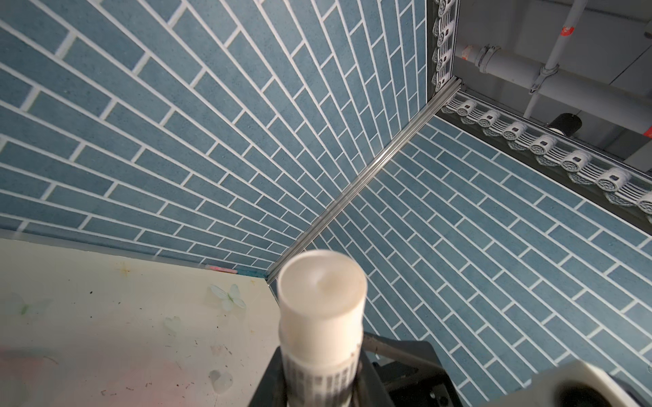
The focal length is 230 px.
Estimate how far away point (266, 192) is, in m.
0.630
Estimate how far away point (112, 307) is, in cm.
39.0
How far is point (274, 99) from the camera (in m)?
0.475
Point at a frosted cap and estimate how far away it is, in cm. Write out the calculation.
Location: (322, 280)
Endpoints: (278, 284), (366, 284)
Size in pixels = 366 - 278 = 88 px
True size ≈ 2.4 cm
Distance = focal length * true size / size in pixels = 230 * 2.4 / 88 = 6.3 cm
